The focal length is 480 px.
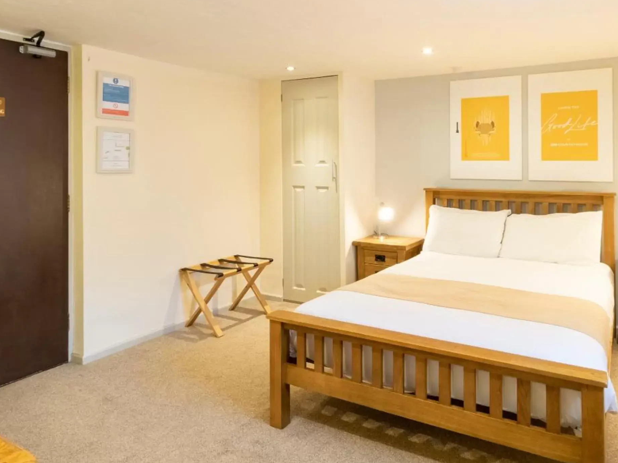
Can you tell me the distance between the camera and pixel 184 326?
4204 mm

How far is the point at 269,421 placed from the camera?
103 inches

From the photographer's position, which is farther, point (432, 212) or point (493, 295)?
point (432, 212)

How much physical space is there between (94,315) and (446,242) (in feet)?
8.67

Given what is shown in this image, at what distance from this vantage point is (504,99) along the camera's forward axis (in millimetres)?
3831

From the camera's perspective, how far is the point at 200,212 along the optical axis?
168 inches

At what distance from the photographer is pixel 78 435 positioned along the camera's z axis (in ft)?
8.60

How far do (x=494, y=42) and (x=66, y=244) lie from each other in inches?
127

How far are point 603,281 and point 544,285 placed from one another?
1.53 ft

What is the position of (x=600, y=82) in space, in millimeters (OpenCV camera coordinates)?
(2259, -1152, 3372)

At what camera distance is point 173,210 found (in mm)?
4027

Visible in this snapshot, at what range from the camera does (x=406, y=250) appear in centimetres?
411

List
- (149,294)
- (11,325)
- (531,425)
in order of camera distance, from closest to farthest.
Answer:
(531,425) → (11,325) → (149,294)

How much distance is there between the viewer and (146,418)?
2.75 metres

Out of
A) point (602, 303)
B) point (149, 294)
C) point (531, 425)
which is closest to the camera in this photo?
point (531, 425)

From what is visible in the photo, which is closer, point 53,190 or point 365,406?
point 365,406

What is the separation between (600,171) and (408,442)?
2.59 metres

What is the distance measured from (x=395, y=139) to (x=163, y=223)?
7.27ft

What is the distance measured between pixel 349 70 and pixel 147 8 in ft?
6.53

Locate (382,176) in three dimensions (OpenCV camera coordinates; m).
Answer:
(0.74, -0.55, 4.64)

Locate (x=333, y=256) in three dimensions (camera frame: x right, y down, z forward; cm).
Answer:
(25, 23, 443)

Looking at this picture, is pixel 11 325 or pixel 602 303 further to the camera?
pixel 11 325

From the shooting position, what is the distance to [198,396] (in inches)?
116
